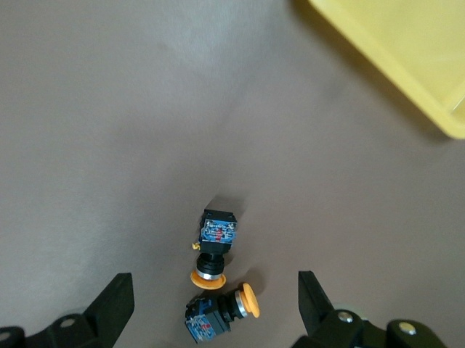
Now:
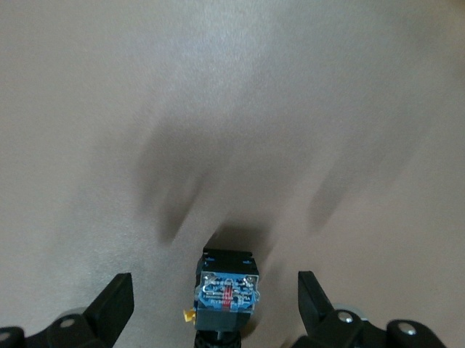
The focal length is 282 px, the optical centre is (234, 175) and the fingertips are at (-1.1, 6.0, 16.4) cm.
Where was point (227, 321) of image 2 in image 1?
[218, 248]
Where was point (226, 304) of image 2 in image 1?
[218, 238]
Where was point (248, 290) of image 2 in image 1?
[231, 231]
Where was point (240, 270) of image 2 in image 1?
[226, 220]
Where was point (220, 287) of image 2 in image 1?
[215, 228]
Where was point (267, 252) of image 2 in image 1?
[242, 212]
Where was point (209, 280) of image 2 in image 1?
[209, 224]
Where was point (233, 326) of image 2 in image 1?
[221, 251]
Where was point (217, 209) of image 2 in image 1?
[214, 185]
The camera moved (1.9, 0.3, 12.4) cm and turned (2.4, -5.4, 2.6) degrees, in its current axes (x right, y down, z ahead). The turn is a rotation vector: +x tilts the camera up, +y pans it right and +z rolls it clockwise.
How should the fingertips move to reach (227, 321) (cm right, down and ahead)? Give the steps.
In image 1: (218, 248)
Lens distortion: small
Corrected for the turn = (218, 248) rotated by (-2.4, 5.4, -2.6) degrees = (248, 261)
Disparity in y = 261 − 321 = -60 px
Pixels from centre = 261 − 175 = 86 px
Depth = (focal length × move down − pixels from centre × move ahead) ÷ disparity = (282 × 0.3 − 86 × 12.4) ÷ (-60) = (84.6 − 1066.4) ÷ (-60) = -981.8 ÷ (-60) = 16.4 cm
Right of the camera = (x − centre x) × depth ÷ focal length = (227 − 234) × 16.4 ÷ 282 = -0.4 cm
Down from the camera = (y − centre y) × depth ÷ focal length = (321 − 175) × 16.4 ÷ 282 = 8.5 cm
Offset = (right, down, depth) − fingertips = (-0.4, 8.5, 16.4) − (-1.1, 6.0, 16.4) = (0.7, 2.5, 0.0) cm
Between the fingers? no
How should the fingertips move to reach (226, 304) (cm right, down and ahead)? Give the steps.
In image 1: (218, 238)
Lens distortion: small
Corrected for the turn = (218, 238) rotated by (-2.4, 5.4, -2.6) degrees = (248, 251)
Disparity in y = 251 − 304 = -53 px
Pixels from centre = 251 − 175 = 76 px
Depth = (focal length × move down − pixels from centre × move ahead) ÷ disparity = (282 × 0.3 − 76 × 12.4) ÷ (-53) = (84.6 − 942.4) ÷ (-53) = -857.8 ÷ (-53) = 16.2 cm
Right of the camera = (x − centre x) × depth ÷ focal length = (226 − 234) × 16.2 ÷ 282 = -0.5 cm
Down from the camera = (y − centre y) × depth ÷ focal length = (304 − 175) × 16.2 ÷ 282 = 7.4 cm
Offset = (right, down, depth) − fingertips = (-0.5, 7.4, 16.2) − (-1.1, 6.0, 16.4) = (0.6, 1.4, -0.2) cm
Between the fingers? maybe
